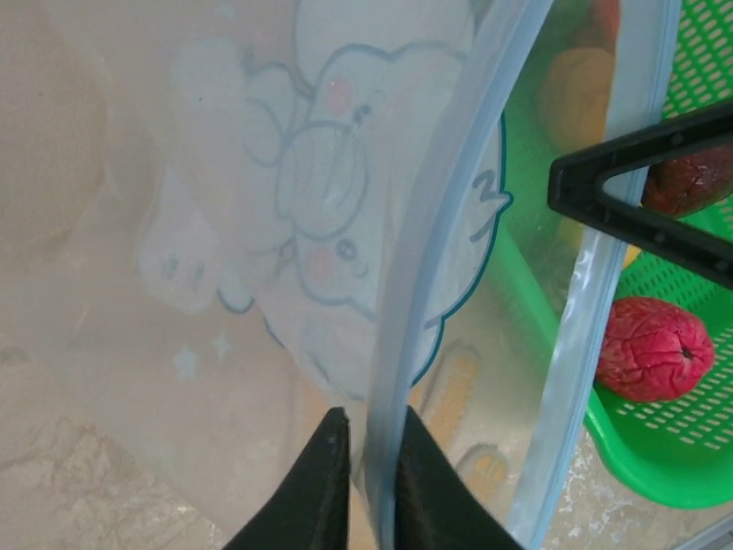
Can you tell how far pixel (21, 45) is from the camera (cm)? Roughly is fine. Don't use digits. twenty-nine centimetres
What's the range from the camera to pixel (204, 65) (cm)? Roughly is fine. Don't use digits. thirty-one centimetres
Calculate the distance from pixel (575, 48) to pixel (582, 155). (in cm) Roughly is fine. Don't use digits. twenty centimetres
Check the photo: how much farther is pixel (317, 356) than pixel (582, 155) (cm)? Roughly is fine. Don't use digits. fourteen centimetres
Quick check: how far is pixel (204, 65) from pixel (317, 356) (cm)? Roughly is fine. Don't use digits. twenty-two centimetres
How far is pixel (163, 239) from where the picture was taken (cm)? Roughly is fine. Don't use digits. twenty-nine centimetres
Measure how far pixel (163, 239) and pixel (21, 45) are from each other. (in cm) Roughly is fine. Don't use digits. sixteen centimetres
Find the distance between pixel (575, 48) and the camera. (in cm) Roughly is fine. Don't use digits. thirty-one centimetres
